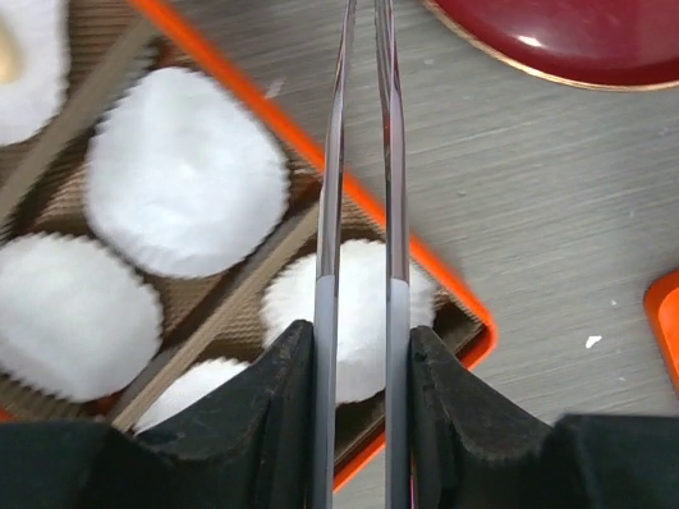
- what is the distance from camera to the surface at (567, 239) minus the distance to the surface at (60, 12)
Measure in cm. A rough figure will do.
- 6 cm.
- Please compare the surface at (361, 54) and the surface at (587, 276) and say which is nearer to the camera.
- The surface at (361, 54).
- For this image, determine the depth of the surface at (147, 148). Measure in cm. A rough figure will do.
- 27 cm.
